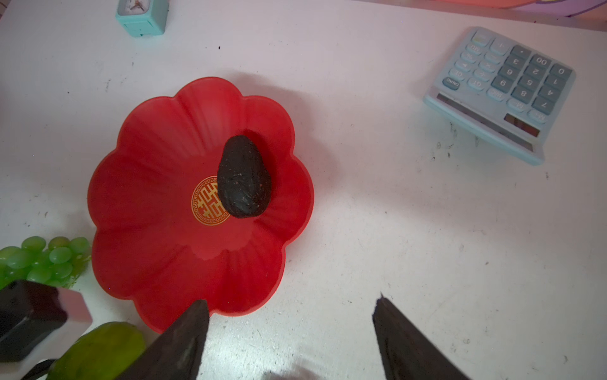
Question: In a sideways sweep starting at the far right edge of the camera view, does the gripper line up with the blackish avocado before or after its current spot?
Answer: after

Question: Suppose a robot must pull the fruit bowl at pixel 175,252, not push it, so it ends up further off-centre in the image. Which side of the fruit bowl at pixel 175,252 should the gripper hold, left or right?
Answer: left

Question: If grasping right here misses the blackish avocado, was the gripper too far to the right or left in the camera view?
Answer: right

